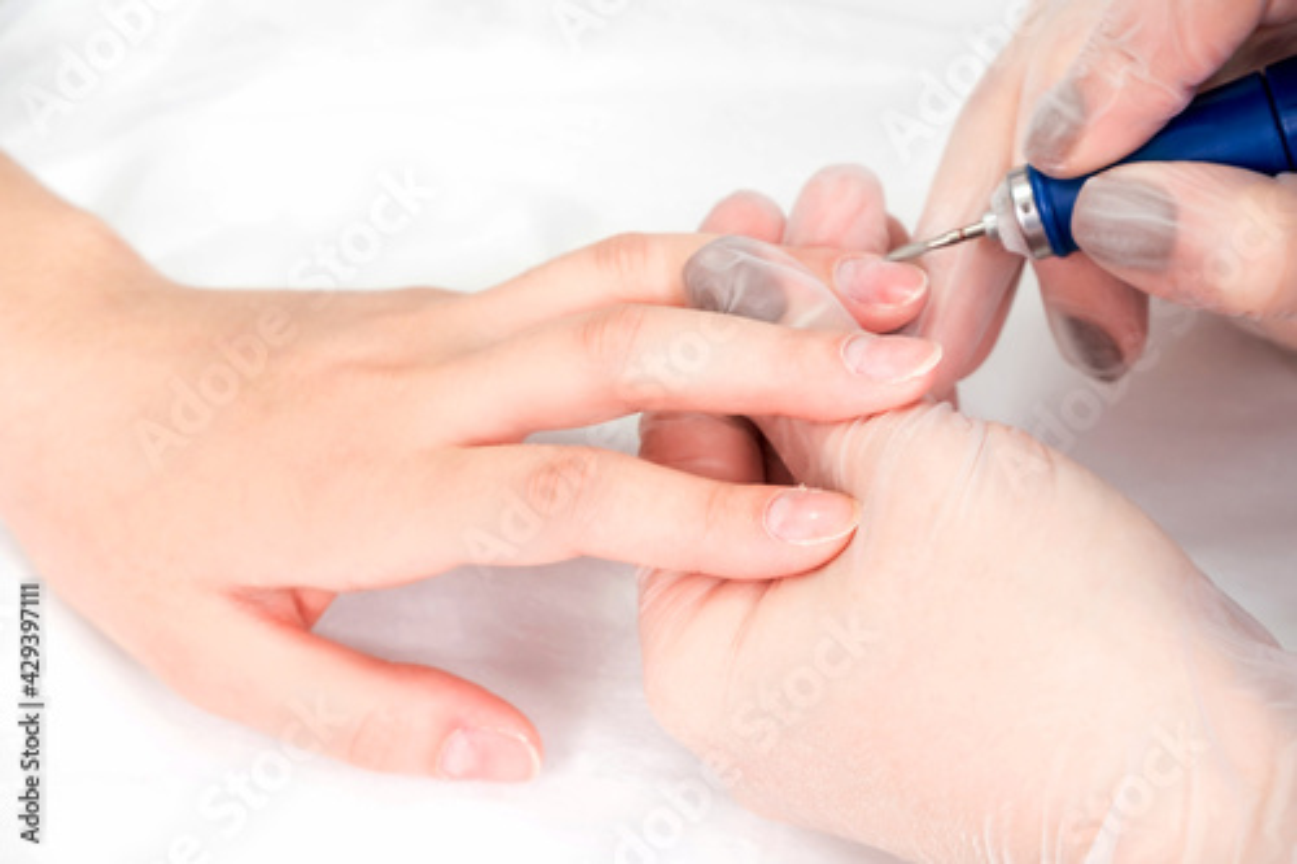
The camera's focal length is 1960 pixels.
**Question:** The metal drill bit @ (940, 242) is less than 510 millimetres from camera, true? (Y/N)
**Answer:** Y.

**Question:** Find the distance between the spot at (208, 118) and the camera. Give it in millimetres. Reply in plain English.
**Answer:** The estimated depth of the spot at (208, 118) from the camera is 385 millimetres.

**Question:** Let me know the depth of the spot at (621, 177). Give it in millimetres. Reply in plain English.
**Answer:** The spot at (621, 177) lies at roughly 381 millimetres from the camera.

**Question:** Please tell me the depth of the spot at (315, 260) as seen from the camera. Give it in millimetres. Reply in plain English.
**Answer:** Measured from the camera, the spot at (315, 260) is 370 millimetres away.

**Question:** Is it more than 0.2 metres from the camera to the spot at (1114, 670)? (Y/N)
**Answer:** Y.

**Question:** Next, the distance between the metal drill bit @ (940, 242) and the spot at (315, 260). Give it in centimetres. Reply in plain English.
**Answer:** The actual distance between the metal drill bit @ (940, 242) and the spot at (315, 260) is close to 12.5 centimetres.

